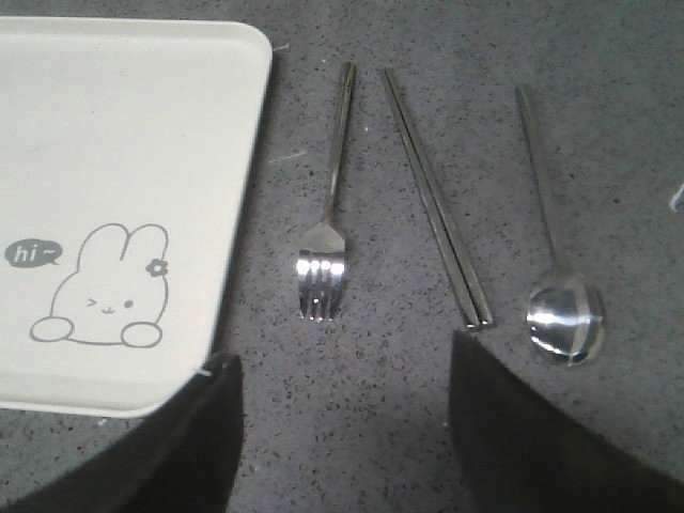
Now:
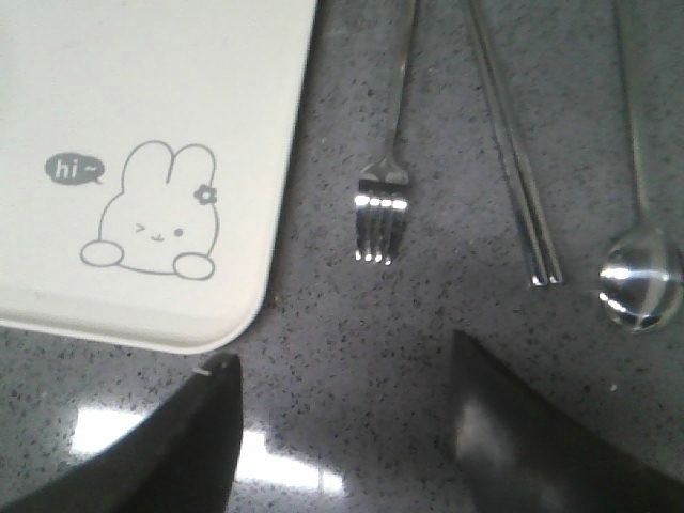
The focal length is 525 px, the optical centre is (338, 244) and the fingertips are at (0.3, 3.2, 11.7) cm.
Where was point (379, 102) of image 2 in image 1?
[320, 180]
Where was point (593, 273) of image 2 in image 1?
[522, 314]
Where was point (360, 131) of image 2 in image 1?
[303, 205]
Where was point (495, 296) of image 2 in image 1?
[433, 342]
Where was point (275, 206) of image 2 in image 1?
[222, 273]
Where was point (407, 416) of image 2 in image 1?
[354, 469]
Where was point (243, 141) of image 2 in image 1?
[194, 219]
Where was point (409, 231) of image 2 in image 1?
[350, 288]
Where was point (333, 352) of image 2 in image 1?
[279, 409]
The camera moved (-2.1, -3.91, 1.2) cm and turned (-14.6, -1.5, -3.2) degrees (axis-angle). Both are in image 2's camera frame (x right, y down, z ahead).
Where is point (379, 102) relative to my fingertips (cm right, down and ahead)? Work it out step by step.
Same point in image 1: (320, 180)
Lens distortion: small
With the camera's turn undone = (320, 180) rotated by (14.6, 1.5, 3.2) degrees = (341, 36)
Shift in y = 36 - 102 = -66 px
Pixels from centre = 36 - 244 = -208 px
Depth = (focal length * move down - pixels from centre * move ahead) / shift = (525 * (-3.91) - (-208) * 1.2) / (-66) = (-2052.75 - (-249.6)) / (-66) = -1803.15 / (-66) = 27.3 cm
Right of the camera = (x - centre x) * depth / focal length = (379 - 338) * 27.3 / 525 = 2.1 cm
Down from the camera = (y - centre y) * depth / focal length = (102 - 244) * 27.3 / 525 = -7.4 cm
Offset = (right, down, depth) - fingertips = (2.1, -7.4, 27.3) - (0.3, 3.2, 11.7) = (1.8, -10.6, 15.6) cm
If I closed now, would that point be between the fingertips? no
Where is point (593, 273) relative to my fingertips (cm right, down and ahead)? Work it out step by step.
Same point in image 1: (522, 314)
Lens distortion: small
With the camera's turn undone = (522, 314) rotated by (14.6, 1.5, 3.2) degrees = (536, 190)
Shift in y = 190 - 273 = -83 px
Pixels from centre = 190 - 244 = -54 px
Depth = (focal length * move down - pixels from centre * move ahead) / shift = (525 * (-3.91) - (-54) * 1.2) / (-83) = (-2052.75 - (-64.8)) / (-83) = -1987.95 / (-83) = 24.0 cm
Right of the camera: about 11.5 cm
Down from the camera: about 1.3 cm
Offset = (right, down, depth) - fingertips = (11.5, 1.3, 24.0) - (0.3, 3.2, 11.7) = (11.2, -1.9, 12.3) cm
If I closed now, would that point be between the fingertips? no
